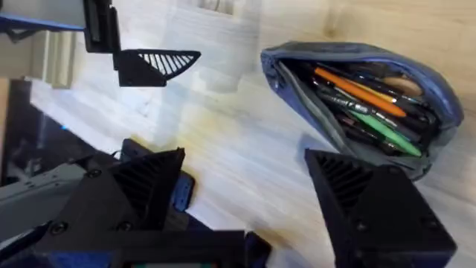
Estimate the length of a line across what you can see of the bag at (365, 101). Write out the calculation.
Real size ≈ 22.7 cm
Opposite edges: (261, 63), (454, 135)
Apparent size = √((454 - 261)² + (135 - 63)²) = 206 px
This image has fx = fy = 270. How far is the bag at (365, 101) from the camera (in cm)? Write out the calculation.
Depth = focal length × real size / apparent size = 270 × 22.7 / 206 = 29.8 cm
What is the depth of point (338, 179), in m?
0.141
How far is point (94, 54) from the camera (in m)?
0.632
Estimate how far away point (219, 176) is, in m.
0.476
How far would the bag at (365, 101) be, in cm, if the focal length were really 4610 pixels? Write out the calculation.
Depth = focal length × real size / apparent size = 4610 × 22.7 / 206 = 508.0 cm
